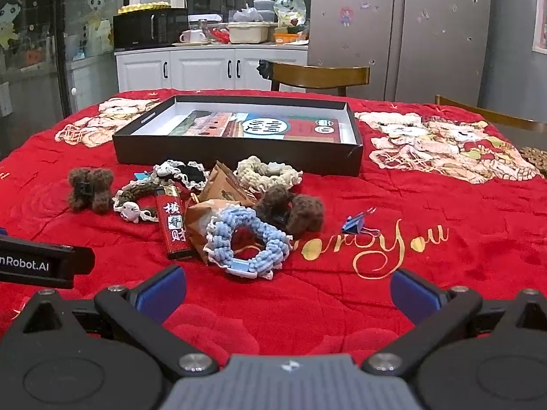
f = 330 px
Q1. If a vertical line is drawn on the image halfway between the cream scrunchie near x=257, y=176 and the red lighter, is the cream scrunchie near x=257, y=176 to its left or right?
A1. right

Q2. If the arm picks up objects in order from the left of the image to the right, which does it grab first, the cream scrunchie near x=257, y=176 or the red lighter?
A2. the red lighter

